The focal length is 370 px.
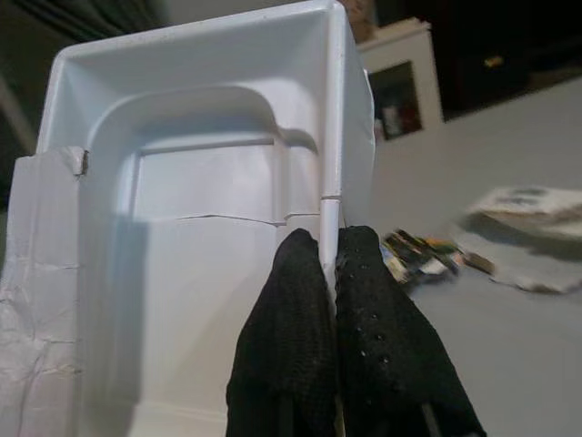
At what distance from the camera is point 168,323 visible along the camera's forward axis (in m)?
0.126

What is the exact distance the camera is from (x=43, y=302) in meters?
0.105

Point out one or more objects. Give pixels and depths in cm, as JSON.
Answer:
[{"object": "tray", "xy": [199, 228], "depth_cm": 13.1}]

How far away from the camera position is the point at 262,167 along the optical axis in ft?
0.425

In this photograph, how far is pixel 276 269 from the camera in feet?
0.246

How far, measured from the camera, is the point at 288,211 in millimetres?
114

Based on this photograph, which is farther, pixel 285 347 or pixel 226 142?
pixel 226 142

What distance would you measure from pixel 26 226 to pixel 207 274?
0.056 m

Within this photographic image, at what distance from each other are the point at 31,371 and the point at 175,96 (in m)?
0.094

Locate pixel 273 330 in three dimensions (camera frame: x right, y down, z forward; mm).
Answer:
(-3, 19, 63)

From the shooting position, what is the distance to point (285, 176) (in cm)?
11.9

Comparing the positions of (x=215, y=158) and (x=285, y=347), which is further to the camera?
(x=215, y=158)

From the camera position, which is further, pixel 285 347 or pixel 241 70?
pixel 241 70

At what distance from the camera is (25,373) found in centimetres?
10.0

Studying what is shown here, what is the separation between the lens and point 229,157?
0.135 meters

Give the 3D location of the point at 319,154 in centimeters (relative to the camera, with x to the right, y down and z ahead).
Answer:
(0.8, -1.9, 10.9)

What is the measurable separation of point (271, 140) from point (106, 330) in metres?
0.085

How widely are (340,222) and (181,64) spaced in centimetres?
7.6
